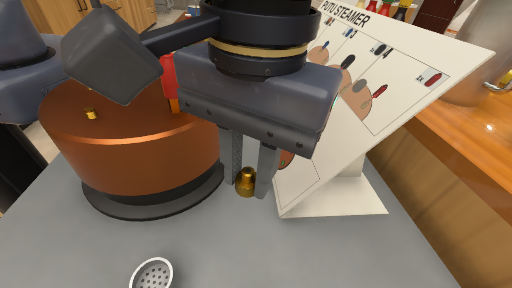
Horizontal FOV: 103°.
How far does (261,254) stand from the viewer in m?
0.29

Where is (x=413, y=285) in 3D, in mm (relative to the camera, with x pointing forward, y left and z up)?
(274, -210, -188)

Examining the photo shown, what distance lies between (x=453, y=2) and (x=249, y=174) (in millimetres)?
5963

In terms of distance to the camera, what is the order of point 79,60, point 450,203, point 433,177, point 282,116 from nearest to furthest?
point 79,60
point 282,116
point 450,203
point 433,177

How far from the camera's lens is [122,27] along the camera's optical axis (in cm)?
7.1

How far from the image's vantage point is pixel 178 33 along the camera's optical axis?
88 millimetres

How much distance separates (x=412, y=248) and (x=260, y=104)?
1.150 ft

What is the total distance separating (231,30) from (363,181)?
40.0 centimetres

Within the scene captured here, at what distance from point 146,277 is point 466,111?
2.035 feet

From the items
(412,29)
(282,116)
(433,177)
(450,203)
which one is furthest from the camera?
(433,177)

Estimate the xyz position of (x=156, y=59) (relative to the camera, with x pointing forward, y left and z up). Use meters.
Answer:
(0.083, 0.040, 0.034)

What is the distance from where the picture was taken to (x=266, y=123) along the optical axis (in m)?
0.14

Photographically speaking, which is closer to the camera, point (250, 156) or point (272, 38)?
point (272, 38)

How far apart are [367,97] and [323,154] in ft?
0.32

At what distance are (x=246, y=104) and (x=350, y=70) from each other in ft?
0.86

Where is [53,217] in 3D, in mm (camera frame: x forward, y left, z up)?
(303, 298, -108)

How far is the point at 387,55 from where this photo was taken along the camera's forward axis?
0.27 meters

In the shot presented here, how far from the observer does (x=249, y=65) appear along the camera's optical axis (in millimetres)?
110

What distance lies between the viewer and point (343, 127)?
289 mm

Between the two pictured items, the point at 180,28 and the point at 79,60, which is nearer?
the point at 79,60

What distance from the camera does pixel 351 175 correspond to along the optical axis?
40.9cm

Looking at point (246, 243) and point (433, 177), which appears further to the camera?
point (433, 177)

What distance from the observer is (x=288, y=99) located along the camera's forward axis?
11.7cm
